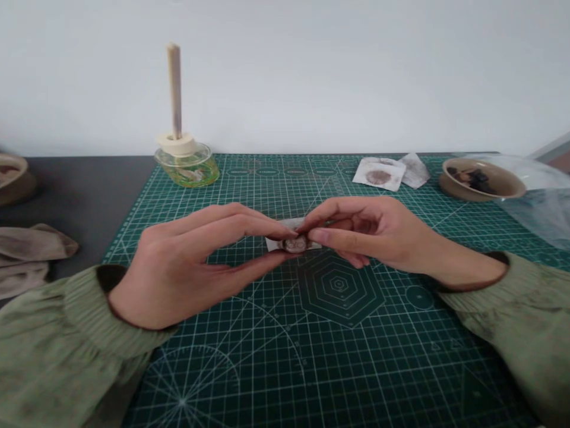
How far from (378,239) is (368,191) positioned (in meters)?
0.187

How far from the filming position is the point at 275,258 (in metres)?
0.152

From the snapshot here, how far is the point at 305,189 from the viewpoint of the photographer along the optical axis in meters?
0.289

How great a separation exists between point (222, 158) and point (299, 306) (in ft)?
1.044

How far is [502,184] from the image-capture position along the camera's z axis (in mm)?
273

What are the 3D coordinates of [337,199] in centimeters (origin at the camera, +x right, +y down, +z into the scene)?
(4.7, -1.7, 16.6)

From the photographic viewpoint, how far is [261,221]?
0.417ft

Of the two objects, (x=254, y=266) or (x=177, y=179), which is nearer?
(x=254, y=266)

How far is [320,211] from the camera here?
0.163 m

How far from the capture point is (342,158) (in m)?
0.354

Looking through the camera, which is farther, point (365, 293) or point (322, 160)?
point (322, 160)

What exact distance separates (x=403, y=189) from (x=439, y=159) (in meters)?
0.167

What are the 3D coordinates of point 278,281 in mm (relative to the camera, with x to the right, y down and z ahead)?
(-6, 94, 195)

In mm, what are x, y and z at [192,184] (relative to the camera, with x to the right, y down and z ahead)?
(-132, -56, 268)

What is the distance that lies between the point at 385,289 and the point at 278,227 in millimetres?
155

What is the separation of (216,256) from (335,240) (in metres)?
0.115

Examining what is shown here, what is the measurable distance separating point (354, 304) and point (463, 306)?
87 mm

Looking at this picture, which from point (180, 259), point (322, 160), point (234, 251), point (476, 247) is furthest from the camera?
point (322, 160)

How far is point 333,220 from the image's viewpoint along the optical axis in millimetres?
189

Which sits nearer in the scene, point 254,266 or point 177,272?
point 177,272

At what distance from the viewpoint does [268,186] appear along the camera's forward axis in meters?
0.290

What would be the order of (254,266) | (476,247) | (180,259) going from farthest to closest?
(476,247) → (254,266) → (180,259)

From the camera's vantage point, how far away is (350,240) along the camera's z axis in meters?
0.138
